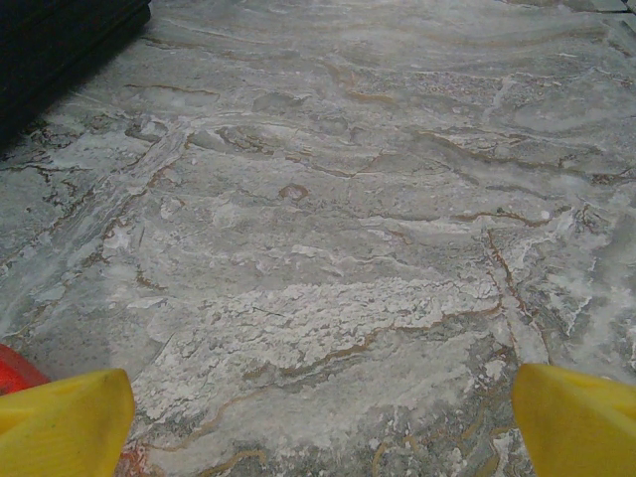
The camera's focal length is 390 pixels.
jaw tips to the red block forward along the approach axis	0.9 inches
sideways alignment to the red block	left: 3.8 inches
